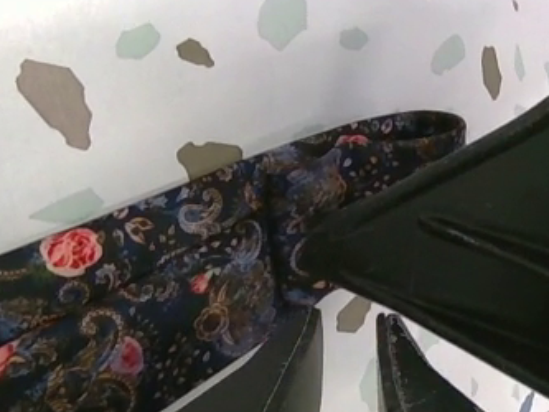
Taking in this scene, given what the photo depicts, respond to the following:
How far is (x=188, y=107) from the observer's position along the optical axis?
16.5 centimetres

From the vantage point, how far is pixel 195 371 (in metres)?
0.161

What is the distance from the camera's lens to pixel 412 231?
5.95 inches

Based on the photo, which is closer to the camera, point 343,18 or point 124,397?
point 124,397

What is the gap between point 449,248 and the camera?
0.146m

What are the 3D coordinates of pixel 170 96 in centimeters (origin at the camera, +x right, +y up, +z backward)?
(-2.4, 2.7, -16.2)

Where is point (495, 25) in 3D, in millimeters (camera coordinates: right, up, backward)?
(85, 70, -240)

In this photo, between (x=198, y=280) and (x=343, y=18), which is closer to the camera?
(x=198, y=280)

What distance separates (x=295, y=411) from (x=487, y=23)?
19.0 cm

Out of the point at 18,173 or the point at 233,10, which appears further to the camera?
the point at 233,10

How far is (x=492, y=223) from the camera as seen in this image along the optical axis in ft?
0.460

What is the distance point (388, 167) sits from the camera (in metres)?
0.189

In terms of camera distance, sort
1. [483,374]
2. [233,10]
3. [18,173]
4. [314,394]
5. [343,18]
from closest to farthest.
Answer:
[314,394], [18,173], [233,10], [343,18], [483,374]

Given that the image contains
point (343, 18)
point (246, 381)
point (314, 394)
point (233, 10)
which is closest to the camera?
point (246, 381)

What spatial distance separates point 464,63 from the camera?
230 mm

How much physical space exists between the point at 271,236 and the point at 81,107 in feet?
0.184

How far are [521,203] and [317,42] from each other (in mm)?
82

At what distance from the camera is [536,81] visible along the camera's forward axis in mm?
261

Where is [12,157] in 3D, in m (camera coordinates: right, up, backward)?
(-0.053, 0.010, -0.142)

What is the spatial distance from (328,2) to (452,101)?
0.065 meters

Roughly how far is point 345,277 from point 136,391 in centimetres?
5.5

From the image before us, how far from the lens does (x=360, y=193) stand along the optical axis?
18.5 centimetres
